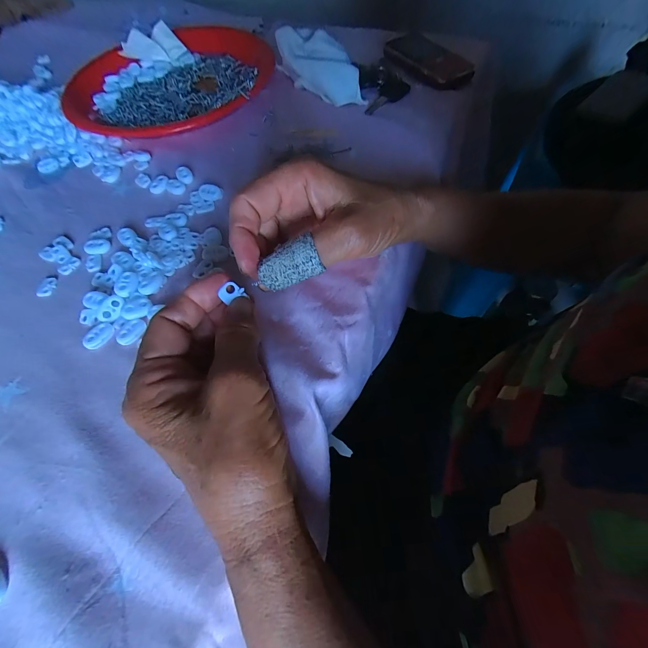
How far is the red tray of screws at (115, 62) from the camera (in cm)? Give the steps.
Opposite edges: (66, 116), (273, 50)
Actual span ≈ 27.7 cm
Span in pixels = √((273 − 66)² + (116 − 50)²) = 217 px
Focal length ≈ 320 px
Depth = focal length × actual span ÷ span in pixels = 320 × 27.7 ÷ 217 = 40.8 cm
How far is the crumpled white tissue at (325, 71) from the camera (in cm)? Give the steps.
Opposite edges: (287, 25), (348, 104)
Actual span ≈ 11.7 cm
Span in pixels = √((348 − 287)² + (104 − 25)²) = 100 px
Depth = focal length × actual span ÷ span in pixels = 320 × 11.7 ÷ 100 = 37.4 cm
